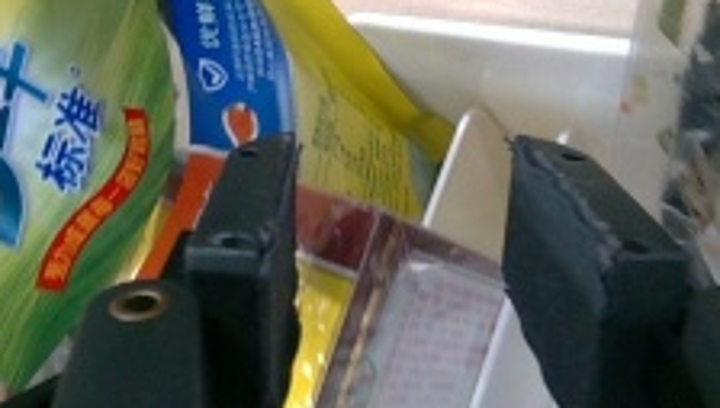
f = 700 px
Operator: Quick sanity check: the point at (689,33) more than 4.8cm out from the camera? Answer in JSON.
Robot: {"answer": true}
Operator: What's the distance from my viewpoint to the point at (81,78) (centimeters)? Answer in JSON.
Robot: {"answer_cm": 10.9}
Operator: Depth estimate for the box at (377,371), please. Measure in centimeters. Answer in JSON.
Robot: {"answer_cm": 12.3}
